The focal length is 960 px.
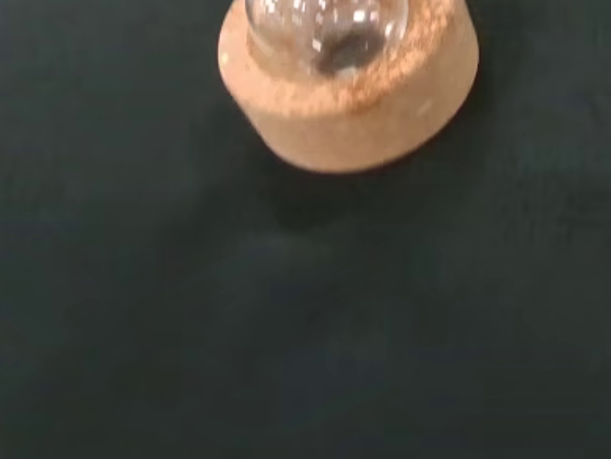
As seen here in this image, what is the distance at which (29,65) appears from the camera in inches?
15.38

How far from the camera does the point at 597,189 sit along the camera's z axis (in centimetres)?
26.4

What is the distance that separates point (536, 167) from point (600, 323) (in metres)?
0.054

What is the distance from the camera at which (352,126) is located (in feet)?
0.931

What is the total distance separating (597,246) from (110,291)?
5.99 inches

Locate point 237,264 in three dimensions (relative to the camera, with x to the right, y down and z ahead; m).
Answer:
(-0.021, 0.011, 0.298)

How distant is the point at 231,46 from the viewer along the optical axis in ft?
0.995

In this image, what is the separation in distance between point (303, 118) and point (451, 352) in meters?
0.082

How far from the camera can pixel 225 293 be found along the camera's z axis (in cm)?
29.4

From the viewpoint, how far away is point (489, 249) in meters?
0.268

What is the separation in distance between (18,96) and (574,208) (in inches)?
8.83

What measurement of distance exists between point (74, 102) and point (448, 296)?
175 mm

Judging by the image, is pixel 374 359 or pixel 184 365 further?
pixel 184 365

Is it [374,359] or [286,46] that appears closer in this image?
[374,359]

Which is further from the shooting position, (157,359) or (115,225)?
(115,225)

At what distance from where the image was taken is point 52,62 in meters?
0.386

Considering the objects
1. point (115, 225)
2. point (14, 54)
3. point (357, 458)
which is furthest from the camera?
point (14, 54)

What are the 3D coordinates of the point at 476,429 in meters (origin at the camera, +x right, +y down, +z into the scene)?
(0.043, 0.051, 0.241)

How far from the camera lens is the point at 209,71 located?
1.150ft

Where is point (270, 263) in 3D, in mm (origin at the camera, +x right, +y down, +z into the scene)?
(-10, 10, 294)

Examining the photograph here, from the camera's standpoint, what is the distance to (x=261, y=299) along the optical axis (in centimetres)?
28.8

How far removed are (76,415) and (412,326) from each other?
104mm

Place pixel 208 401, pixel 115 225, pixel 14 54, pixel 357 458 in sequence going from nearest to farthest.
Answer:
pixel 357 458 → pixel 208 401 → pixel 115 225 → pixel 14 54
